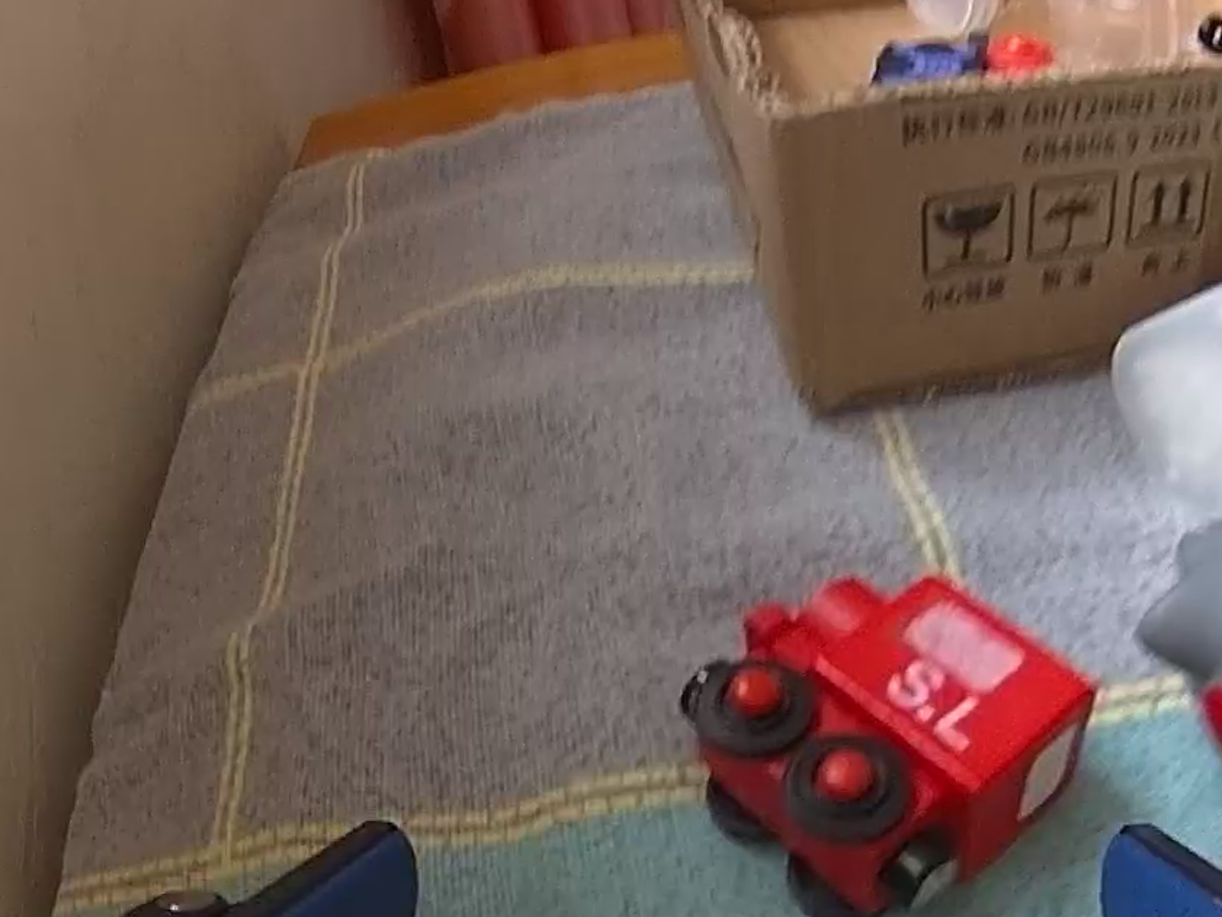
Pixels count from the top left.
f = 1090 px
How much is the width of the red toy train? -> Around 56 millimetres across.
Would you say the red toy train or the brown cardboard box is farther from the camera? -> The brown cardboard box sits farther back.
